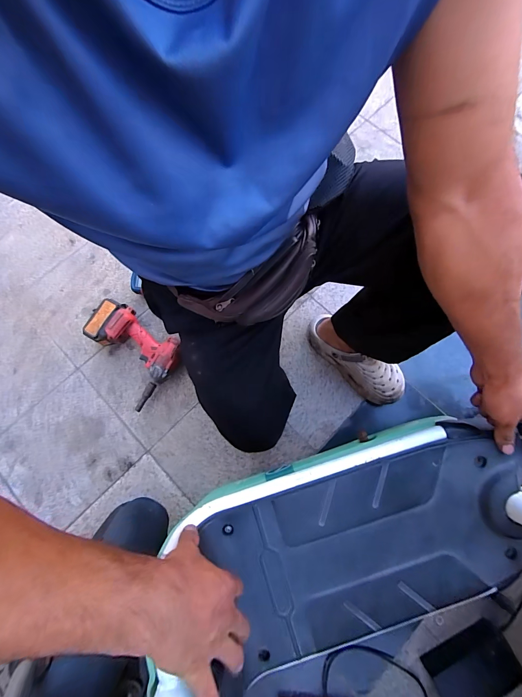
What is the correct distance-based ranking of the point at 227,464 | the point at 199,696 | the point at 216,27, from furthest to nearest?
the point at 227,464 → the point at 199,696 → the point at 216,27

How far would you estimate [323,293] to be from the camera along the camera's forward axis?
880mm

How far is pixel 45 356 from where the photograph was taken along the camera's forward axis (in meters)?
0.85

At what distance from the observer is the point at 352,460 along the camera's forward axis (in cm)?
47.1

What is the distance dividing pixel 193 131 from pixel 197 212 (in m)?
0.06

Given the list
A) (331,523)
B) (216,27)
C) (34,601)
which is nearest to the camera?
(216,27)

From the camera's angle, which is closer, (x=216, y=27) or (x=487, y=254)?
(x=216, y=27)

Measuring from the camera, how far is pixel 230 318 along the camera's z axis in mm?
479

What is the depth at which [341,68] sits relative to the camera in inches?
7.88

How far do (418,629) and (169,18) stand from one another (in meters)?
1.03

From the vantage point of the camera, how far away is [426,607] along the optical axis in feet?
1.46

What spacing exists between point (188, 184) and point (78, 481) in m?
0.80

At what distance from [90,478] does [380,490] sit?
68.9 cm

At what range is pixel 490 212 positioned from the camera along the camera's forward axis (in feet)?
0.98

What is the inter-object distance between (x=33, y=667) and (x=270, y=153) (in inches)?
23.40

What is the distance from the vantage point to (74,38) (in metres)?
0.14

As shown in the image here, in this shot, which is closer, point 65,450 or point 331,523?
point 331,523

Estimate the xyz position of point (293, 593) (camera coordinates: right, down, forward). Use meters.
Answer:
(0.046, 0.352, 0.441)

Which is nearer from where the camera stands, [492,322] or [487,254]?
[487,254]

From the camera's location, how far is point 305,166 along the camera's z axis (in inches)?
9.99

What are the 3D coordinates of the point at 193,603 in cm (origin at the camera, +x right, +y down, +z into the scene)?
(-6.3, 23.6, 28.4)

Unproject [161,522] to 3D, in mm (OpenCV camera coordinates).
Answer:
(-186, 325, 575)

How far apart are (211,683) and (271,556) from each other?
15.9 centimetres
